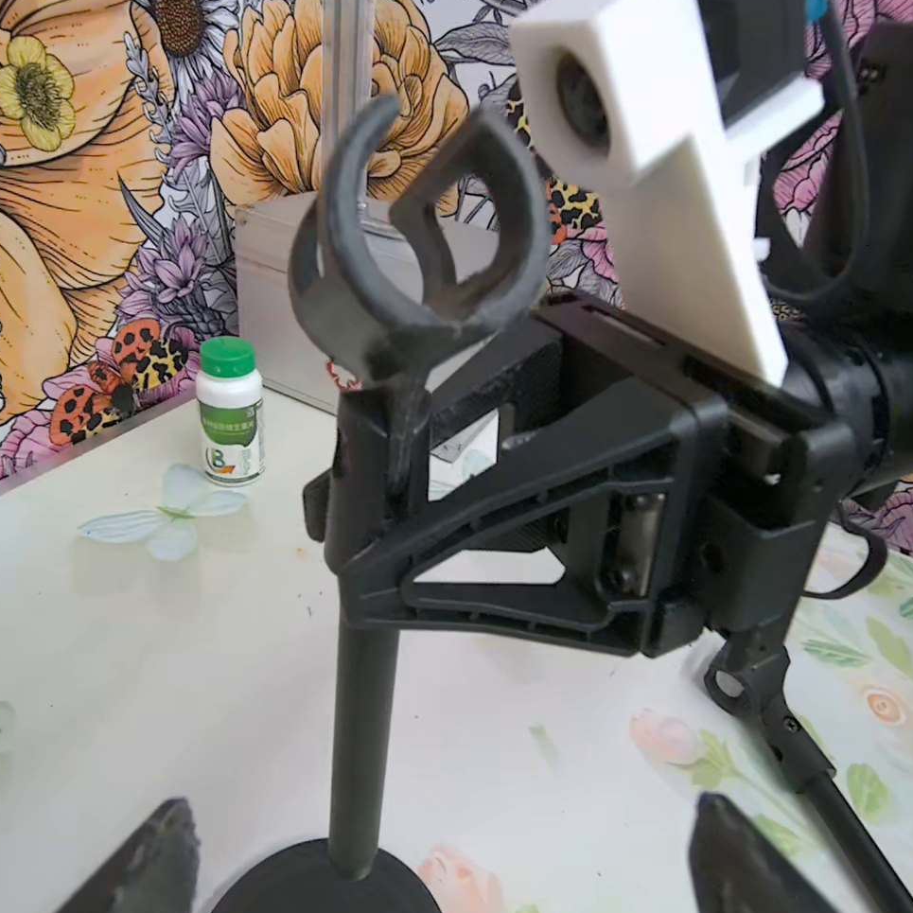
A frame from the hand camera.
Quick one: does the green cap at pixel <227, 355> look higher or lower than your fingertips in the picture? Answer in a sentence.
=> In the picture, the green cap at pixel <227, 355> appears higher than the fingertips.
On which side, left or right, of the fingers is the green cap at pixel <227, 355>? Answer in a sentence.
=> Measured against the claw, the green cap at pixel <227, 355> lies left.
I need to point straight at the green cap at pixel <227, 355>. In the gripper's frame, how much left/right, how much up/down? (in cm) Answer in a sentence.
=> The sideways and vertical offset from the gripper's axis to the green cap at pixel <227, 355> is 16.8 cm left and 5.2 cm down.
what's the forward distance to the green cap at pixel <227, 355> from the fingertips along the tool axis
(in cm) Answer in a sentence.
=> The fingertips would come level with the green cap at pixel <227, 355> after a forward move of 40.4 cm.
